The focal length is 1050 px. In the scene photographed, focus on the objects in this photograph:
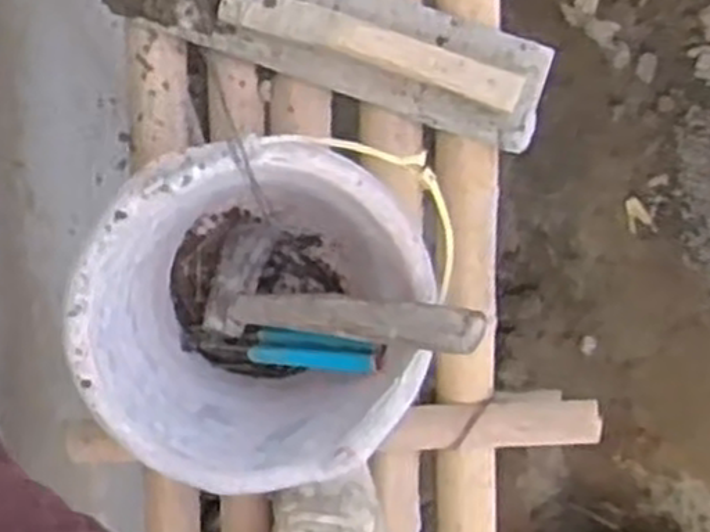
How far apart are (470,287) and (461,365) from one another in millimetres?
85

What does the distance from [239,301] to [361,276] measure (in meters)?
0.127

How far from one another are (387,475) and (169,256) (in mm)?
299

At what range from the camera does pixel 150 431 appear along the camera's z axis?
86.2cm

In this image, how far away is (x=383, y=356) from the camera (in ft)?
2.887

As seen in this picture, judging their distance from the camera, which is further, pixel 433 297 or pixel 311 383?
pixel 311 383

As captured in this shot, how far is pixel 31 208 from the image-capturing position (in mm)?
1436

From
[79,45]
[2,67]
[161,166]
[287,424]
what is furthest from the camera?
[79,45]

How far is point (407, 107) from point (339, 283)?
17.5 centimetres

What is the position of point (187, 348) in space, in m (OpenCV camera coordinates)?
(-0.159, 0.079, 0.985)

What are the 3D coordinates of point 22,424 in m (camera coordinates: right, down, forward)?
(-0.432, 0.207, 1.330)

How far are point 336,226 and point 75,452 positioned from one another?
0.345 meters

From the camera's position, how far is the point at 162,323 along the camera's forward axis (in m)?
0.964

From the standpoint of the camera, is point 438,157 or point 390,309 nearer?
point 390,309

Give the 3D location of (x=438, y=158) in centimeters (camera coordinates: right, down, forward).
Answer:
(7.8, -10.0, 100.4)

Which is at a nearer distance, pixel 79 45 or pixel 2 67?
pixel 2 67

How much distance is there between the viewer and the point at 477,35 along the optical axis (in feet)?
3.164

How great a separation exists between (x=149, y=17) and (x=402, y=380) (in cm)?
41.5

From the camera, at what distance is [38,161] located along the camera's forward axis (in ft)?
5.259

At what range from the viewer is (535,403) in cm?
101.4

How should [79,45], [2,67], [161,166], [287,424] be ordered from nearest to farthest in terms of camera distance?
[161,166] → [287,424] → [2,67] → [79,45]

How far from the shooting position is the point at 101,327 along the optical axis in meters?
0.845

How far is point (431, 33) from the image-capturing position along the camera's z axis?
38.11 inches
